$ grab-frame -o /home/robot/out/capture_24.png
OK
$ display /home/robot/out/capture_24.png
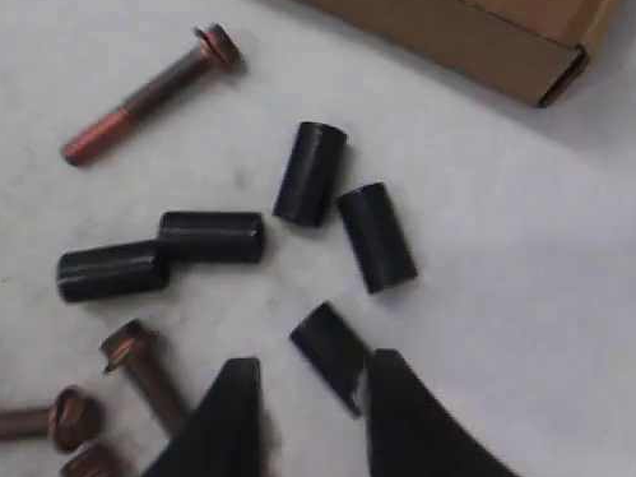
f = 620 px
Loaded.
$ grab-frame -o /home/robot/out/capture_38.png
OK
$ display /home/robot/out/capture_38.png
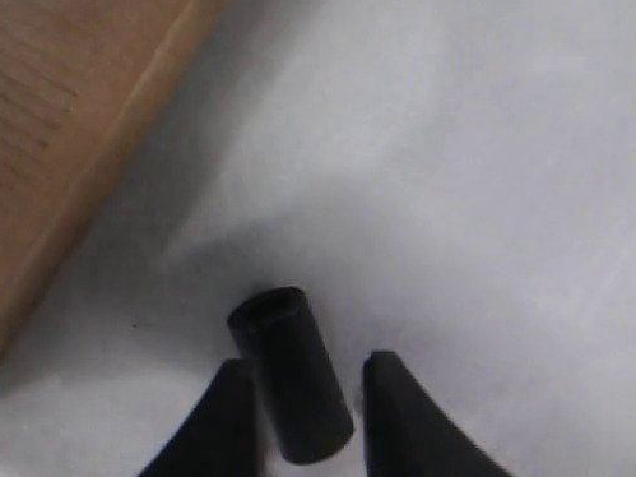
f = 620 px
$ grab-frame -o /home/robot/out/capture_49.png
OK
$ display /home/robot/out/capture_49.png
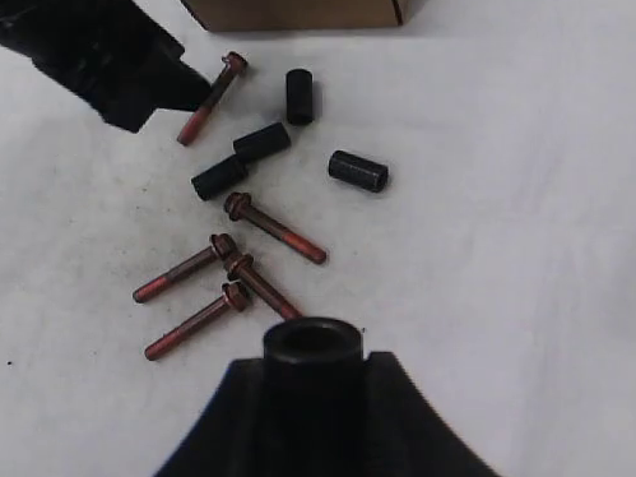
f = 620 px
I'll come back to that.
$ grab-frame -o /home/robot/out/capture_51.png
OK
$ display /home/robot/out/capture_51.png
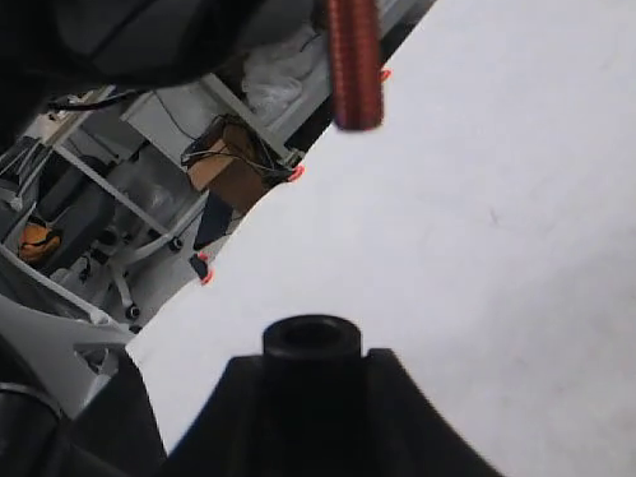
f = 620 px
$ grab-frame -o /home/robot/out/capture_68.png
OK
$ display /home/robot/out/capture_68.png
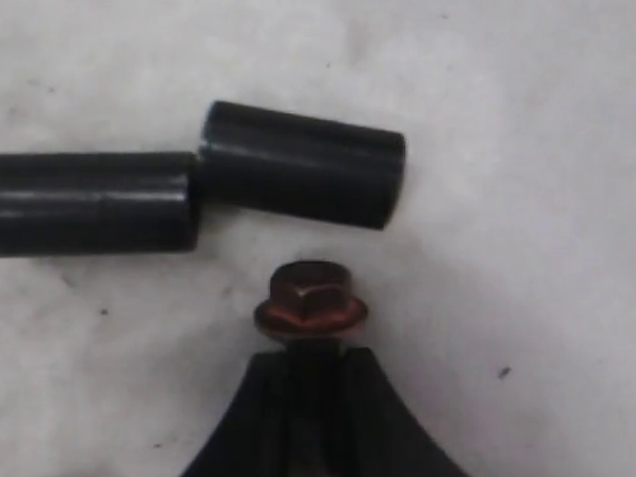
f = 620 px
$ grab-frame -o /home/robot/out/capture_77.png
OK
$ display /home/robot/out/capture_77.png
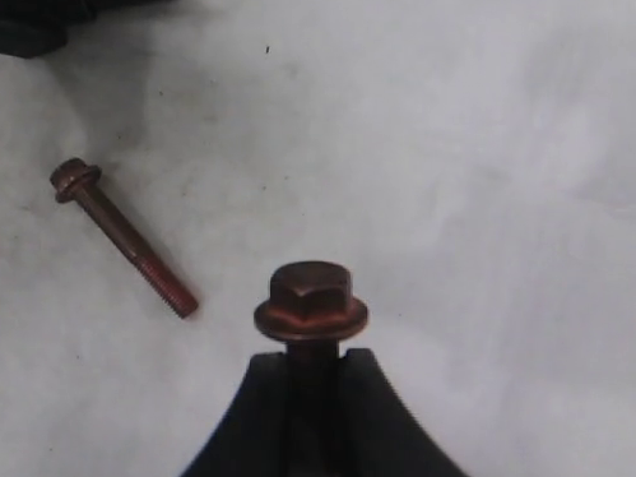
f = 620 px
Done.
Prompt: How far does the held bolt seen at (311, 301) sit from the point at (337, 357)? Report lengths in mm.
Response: 13 mm

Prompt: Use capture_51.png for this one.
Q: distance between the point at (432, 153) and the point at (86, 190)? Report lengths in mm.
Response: 2061 mm

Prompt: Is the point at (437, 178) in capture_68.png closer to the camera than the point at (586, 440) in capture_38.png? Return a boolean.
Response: true

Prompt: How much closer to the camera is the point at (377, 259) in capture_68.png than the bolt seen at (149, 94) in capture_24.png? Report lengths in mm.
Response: 99 mm

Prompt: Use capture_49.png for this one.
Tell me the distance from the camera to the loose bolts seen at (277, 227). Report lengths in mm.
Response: 382 mm

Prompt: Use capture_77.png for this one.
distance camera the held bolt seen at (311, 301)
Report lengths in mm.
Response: 97 mm

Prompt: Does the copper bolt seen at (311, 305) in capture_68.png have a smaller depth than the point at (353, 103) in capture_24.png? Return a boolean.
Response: true

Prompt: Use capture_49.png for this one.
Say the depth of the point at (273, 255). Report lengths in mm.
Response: 383 mm

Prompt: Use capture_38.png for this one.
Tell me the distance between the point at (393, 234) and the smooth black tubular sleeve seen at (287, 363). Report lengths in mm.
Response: 30 mm

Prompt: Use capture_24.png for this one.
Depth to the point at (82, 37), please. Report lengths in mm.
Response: 223 mm

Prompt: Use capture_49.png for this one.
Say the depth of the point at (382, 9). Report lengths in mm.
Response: 392 mm

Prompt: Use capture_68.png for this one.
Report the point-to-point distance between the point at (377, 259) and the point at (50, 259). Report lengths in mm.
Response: 54 mm

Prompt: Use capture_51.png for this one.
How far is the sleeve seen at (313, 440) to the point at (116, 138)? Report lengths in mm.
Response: 2901 mm

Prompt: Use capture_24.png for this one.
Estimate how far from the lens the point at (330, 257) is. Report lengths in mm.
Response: 206 mm

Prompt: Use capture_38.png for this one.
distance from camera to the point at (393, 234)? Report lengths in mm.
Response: 115 mm

